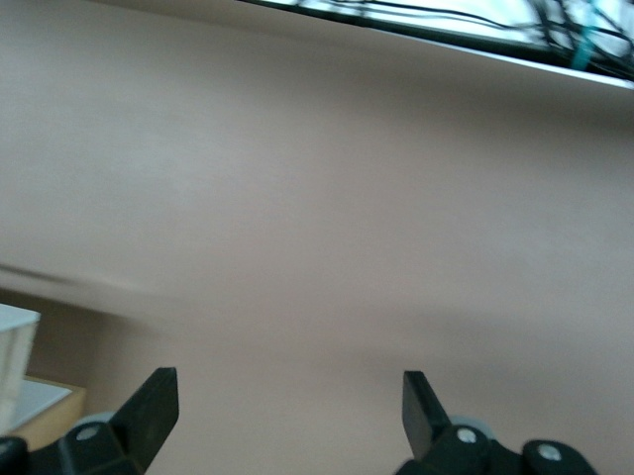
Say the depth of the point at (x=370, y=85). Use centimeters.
50.6 cm.

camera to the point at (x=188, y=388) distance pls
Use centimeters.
52.1 cm.

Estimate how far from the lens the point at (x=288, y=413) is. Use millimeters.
520 mm.

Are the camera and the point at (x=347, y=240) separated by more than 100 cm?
No.

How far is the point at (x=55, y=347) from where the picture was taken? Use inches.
20.5 in.

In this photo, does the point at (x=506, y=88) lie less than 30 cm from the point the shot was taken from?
No.

